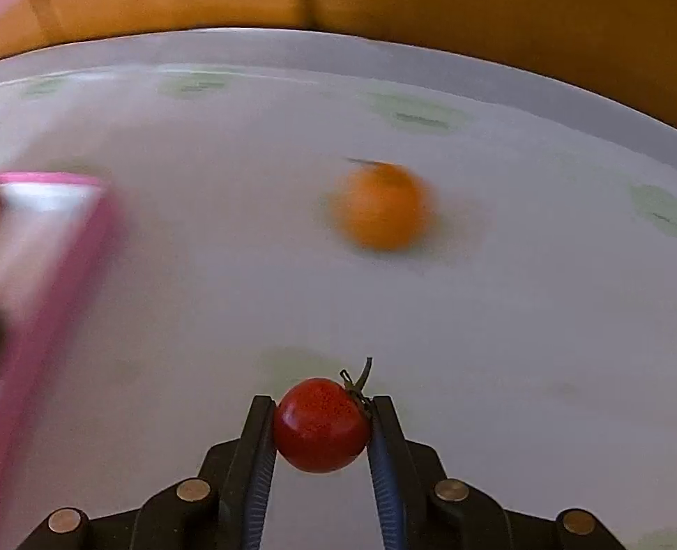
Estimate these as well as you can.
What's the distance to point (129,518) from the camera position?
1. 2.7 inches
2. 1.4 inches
1.
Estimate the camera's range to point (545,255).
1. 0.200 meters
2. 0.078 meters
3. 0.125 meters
1.
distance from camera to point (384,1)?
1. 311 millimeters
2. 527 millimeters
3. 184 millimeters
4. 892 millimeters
1.
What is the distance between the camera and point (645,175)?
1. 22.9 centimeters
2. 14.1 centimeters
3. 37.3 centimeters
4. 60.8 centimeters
1.
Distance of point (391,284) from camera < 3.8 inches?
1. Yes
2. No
2.
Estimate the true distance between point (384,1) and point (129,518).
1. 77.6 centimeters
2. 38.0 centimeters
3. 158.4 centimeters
2.
